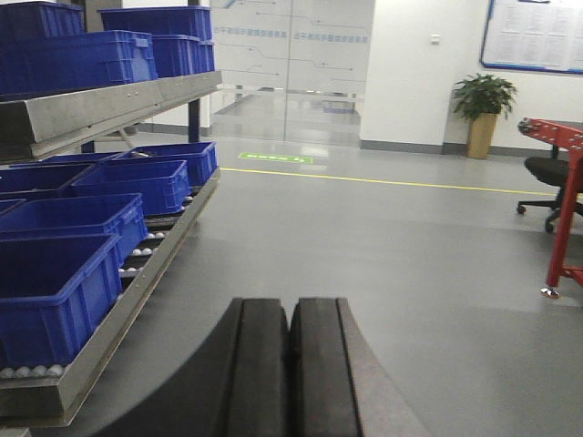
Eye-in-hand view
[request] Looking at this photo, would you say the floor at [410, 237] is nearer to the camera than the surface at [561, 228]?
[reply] No
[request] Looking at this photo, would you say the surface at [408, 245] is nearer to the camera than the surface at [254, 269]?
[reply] No
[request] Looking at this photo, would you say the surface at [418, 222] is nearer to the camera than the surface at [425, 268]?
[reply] No
